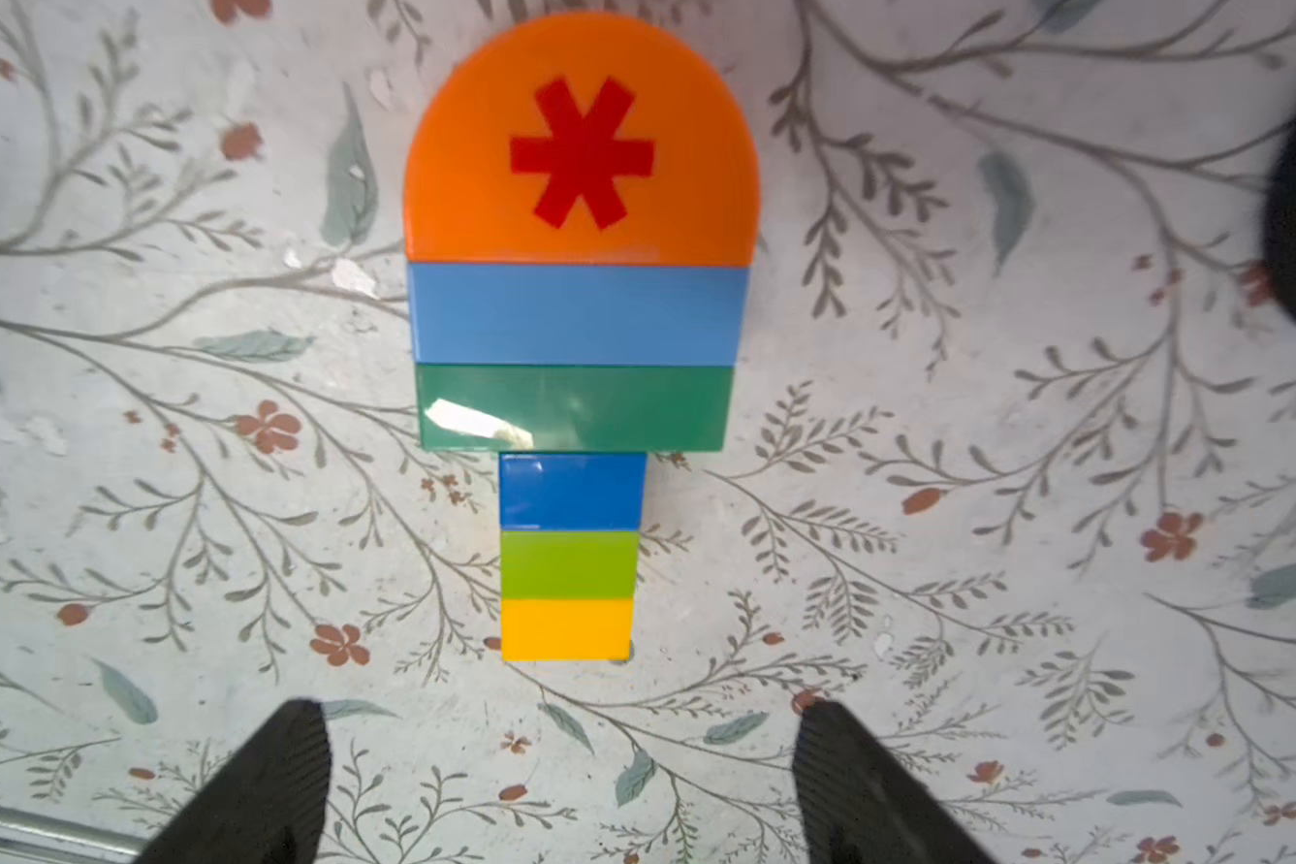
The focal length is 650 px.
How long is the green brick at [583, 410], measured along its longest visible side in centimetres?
about 5.9 centimetres
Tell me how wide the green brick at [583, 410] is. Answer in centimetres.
about 1.6 centimetres
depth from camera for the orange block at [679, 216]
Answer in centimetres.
about 11.3 centimetres
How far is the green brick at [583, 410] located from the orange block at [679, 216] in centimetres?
about 3.8 centimetres
